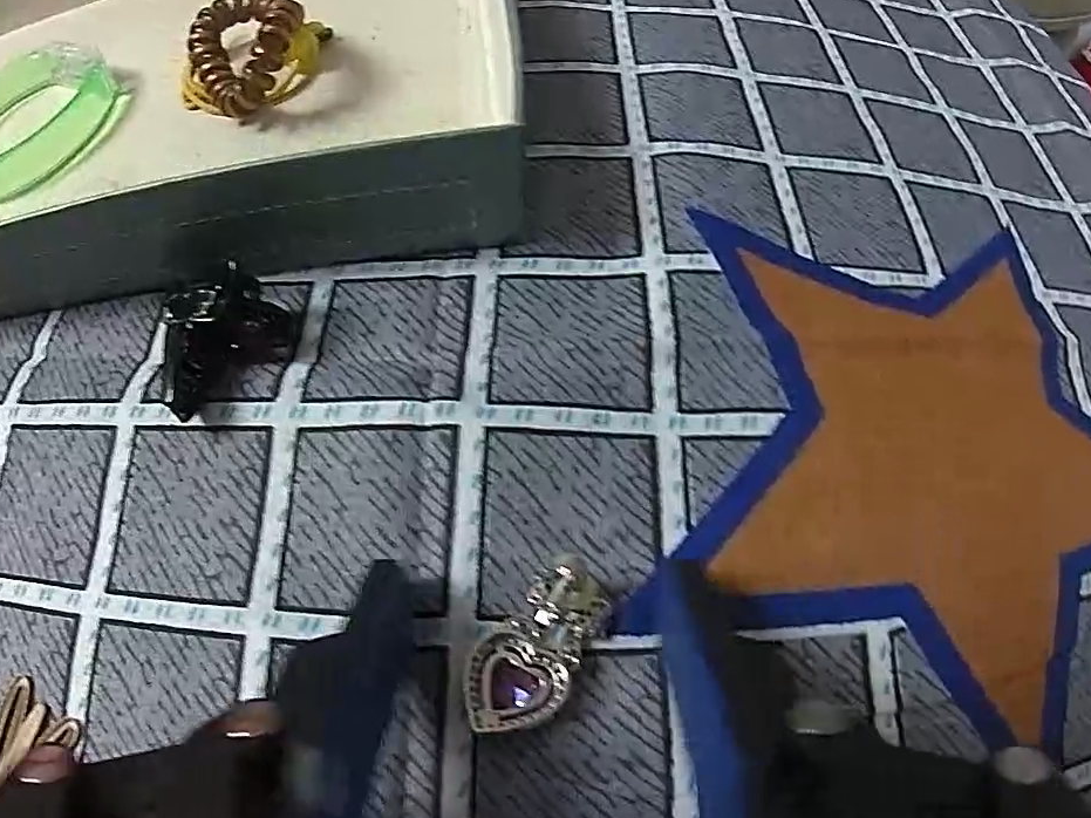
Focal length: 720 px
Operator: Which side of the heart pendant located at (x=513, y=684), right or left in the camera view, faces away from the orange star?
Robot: Left
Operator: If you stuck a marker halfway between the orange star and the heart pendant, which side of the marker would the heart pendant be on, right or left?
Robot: Left
